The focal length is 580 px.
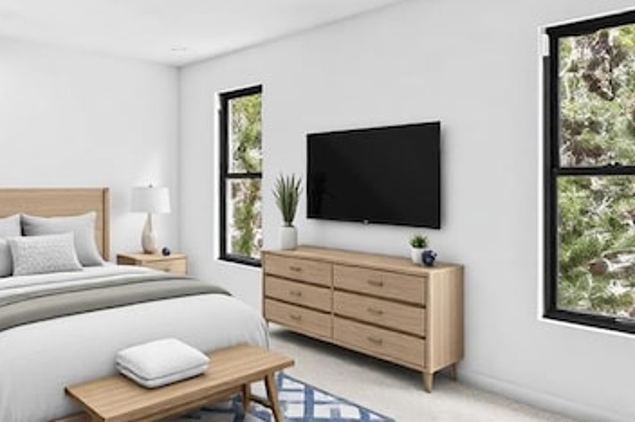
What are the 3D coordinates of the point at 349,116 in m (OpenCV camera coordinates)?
(0.22, -0.73, 4.51)

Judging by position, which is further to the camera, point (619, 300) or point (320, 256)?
point (320, 256)

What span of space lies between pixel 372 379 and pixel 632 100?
2210mm

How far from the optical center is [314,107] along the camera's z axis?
4749 millimetres

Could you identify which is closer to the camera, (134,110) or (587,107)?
(587,107)

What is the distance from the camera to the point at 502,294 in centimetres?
375

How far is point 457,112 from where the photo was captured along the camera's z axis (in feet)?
12.7

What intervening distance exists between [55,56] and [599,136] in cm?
423

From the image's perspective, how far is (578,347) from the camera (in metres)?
3.47

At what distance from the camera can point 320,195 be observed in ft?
15.4

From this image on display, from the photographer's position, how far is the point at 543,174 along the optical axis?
358 cm

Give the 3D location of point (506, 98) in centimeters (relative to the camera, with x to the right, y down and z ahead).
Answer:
(110, -68, 365)

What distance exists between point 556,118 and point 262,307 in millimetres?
2543

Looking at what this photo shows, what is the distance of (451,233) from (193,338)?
1.86 metres

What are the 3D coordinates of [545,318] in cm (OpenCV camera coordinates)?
(127, 61, 360)

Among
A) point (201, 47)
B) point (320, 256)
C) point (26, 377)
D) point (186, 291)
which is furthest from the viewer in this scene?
point (201, 47)

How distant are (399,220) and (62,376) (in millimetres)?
2519

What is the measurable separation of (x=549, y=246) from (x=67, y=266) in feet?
10.2

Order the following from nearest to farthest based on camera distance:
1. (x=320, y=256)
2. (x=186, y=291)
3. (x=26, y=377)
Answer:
(x=26, y=377), (x=186, y=291), (x=320, y=256)

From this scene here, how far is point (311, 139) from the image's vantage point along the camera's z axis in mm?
4754

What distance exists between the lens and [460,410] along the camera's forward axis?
350 centimetres

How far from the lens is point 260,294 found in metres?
5.19

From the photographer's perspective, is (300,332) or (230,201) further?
(230,201)
